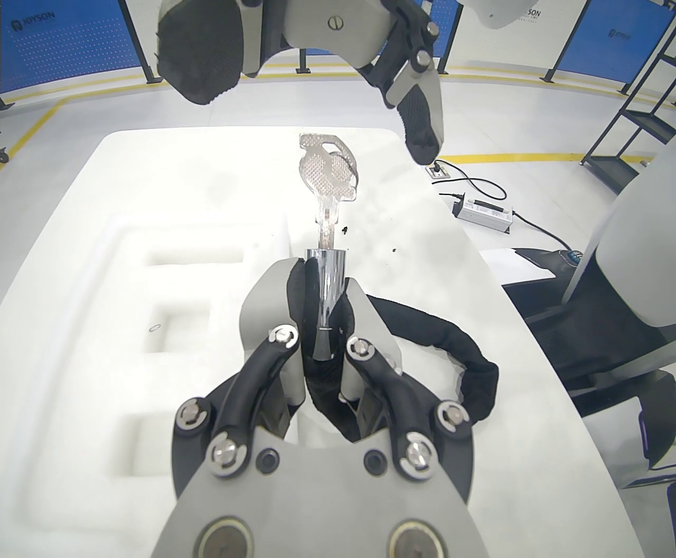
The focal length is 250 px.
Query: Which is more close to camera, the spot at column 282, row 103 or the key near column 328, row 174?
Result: The nearer to the camera, of the spot at column 282, row 103 and the key near column 328, row 174, is the key near column 328, row 174.
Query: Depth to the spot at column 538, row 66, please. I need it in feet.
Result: From the lens, the spot at column 538, row 66 is about 9.6 feet away.
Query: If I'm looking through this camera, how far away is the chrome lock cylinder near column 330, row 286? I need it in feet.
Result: Along the camera's viewing axis, the chrome lock cylinder near column 330, row 286 is 0.4 feet out.
